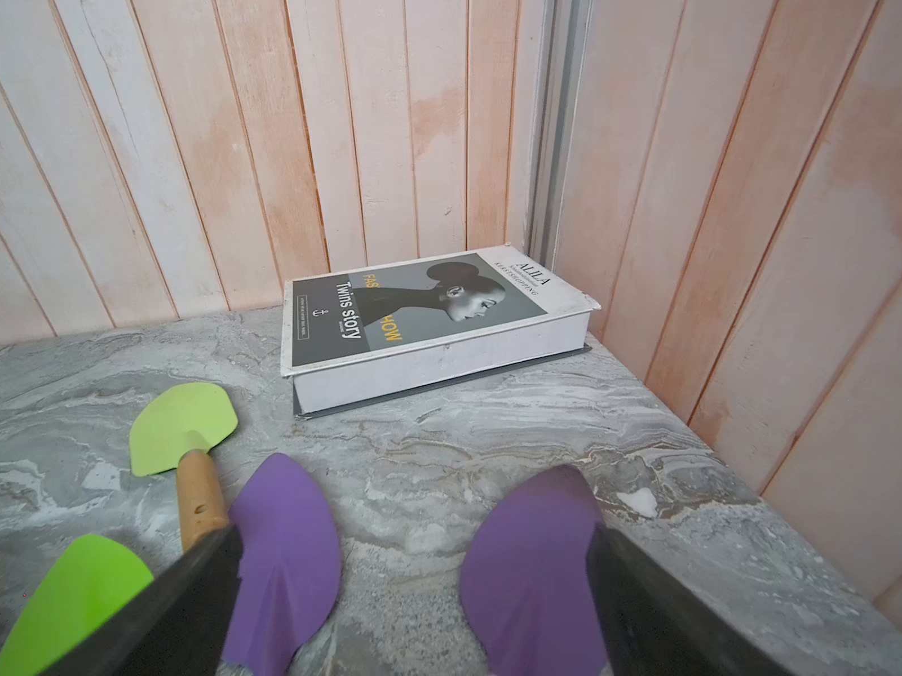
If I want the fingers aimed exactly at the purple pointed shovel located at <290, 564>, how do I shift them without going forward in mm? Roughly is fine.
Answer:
71 millimetres to the left and 111 millimetres down, then it's aligned.
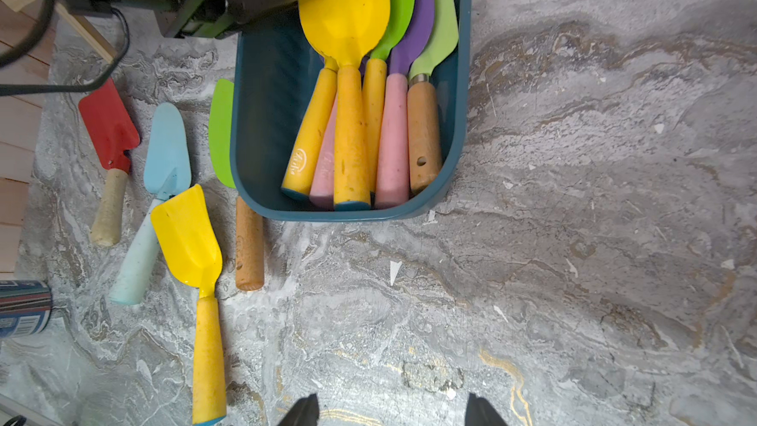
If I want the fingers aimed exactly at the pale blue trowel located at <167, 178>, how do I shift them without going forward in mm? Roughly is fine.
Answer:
246 millimetres to the left and 13 millimetres up, then it's aligned.
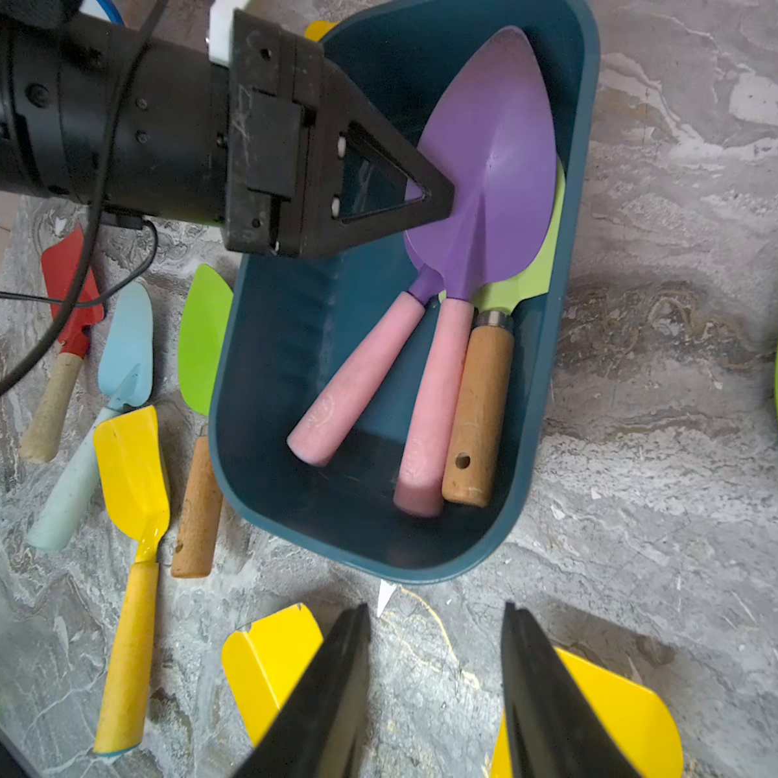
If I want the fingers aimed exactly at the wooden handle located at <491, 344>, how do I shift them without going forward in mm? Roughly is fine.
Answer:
24 millimetres to the right and 10 millimetres up, then it's aligned.
